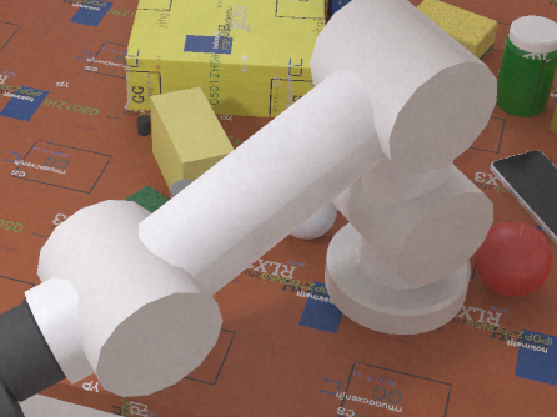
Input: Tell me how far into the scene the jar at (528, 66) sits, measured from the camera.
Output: 1273 millimeters
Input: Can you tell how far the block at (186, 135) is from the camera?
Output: 1150 millimeters
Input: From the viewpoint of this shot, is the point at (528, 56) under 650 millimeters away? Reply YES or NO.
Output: NO
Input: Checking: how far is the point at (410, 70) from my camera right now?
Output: 863 millimeters
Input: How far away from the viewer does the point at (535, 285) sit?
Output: 1079 millimeters
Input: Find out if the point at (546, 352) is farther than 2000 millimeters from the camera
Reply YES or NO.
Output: NO
